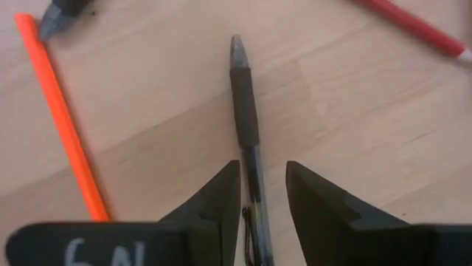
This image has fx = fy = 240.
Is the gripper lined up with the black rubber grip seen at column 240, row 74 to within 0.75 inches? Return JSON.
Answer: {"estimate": false}
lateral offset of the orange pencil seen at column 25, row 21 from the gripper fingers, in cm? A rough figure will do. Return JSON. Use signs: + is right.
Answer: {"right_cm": -11}
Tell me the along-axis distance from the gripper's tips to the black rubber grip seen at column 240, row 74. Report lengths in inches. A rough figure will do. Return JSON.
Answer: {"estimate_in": 1}
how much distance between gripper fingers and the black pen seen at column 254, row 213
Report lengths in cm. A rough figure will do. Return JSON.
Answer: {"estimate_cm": 3}
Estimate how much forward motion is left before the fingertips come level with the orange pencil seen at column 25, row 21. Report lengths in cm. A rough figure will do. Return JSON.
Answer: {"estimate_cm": 3}
